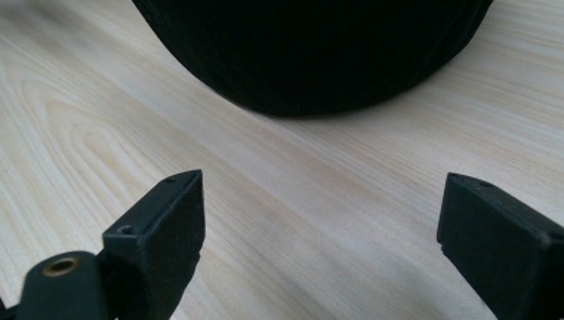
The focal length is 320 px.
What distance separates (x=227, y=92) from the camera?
17.1cm

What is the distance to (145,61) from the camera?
0.23 meters

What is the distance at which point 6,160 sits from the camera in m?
0.19

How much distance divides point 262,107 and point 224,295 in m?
0.09

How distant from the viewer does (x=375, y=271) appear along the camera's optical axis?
118 mm

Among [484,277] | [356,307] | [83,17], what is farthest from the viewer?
[83,17]

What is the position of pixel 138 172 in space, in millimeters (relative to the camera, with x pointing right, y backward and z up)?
(-74, -168, -7)

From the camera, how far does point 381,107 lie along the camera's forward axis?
0.533ft

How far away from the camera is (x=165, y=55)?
22.5 cm

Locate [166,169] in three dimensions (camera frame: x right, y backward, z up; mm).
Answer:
(-59, -165, -5)

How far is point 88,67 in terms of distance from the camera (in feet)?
0.77

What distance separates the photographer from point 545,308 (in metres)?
0.06

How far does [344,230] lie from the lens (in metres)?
0.13

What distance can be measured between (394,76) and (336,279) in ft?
0.30

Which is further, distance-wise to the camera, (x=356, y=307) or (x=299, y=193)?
(x=299, y=193)

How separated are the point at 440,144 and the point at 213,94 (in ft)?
0.41

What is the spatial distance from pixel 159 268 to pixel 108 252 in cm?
1.0

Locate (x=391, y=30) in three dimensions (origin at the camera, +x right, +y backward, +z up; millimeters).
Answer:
(43, -126, 51)

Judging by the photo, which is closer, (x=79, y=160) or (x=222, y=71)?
(x=222, y=71)

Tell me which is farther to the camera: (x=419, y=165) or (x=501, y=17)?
(x=501, y=17)

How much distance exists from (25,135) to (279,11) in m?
0.18

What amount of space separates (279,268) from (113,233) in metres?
0.08

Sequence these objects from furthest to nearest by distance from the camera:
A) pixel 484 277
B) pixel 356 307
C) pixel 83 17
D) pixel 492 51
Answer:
pixel 83 17 > pixel 492 51 > pixel 356 307 > pixel 484 277
